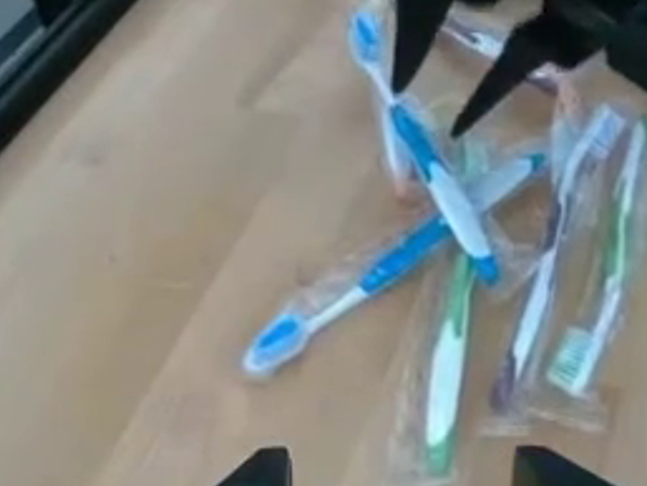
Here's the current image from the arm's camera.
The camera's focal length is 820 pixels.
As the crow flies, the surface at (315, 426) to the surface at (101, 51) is 12.0in.
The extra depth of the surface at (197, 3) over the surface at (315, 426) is 8.8in.
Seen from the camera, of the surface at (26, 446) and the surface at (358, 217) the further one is the surface at (358, 217).
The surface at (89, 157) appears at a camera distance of 17.8in.
